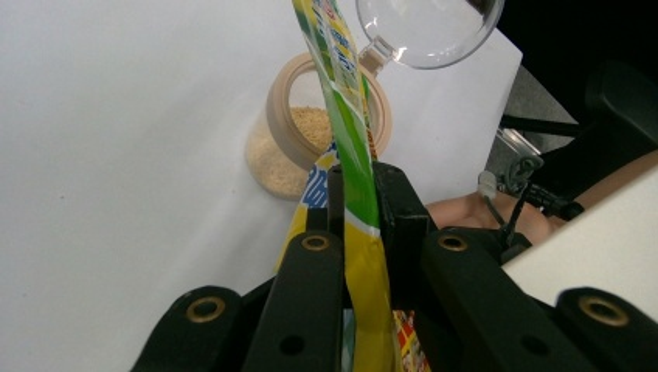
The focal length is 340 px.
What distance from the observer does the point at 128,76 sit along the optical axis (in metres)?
0.251

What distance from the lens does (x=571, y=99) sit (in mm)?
1241

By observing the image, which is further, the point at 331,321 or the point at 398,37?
the point at 398,37

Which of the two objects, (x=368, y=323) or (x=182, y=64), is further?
(x=182, y=64)

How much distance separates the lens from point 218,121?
0.885 ft

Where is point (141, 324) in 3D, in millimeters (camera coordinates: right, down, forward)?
(-122, 90, 218)

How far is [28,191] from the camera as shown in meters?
0.211

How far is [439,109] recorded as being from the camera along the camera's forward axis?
36.7 cm

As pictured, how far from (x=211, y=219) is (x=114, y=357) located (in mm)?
103

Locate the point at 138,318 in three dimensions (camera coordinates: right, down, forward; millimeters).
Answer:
(-124, 86, 218)

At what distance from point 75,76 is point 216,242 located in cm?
15.4

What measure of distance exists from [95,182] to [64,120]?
4.8cm

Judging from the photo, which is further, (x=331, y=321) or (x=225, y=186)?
(x=225, y=186)

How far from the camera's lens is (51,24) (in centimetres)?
23.9

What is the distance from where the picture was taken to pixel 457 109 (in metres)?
0.378

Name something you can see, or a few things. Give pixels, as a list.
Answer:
- jar (300, 132)

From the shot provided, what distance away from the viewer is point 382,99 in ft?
0.726

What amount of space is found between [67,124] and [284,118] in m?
0.158
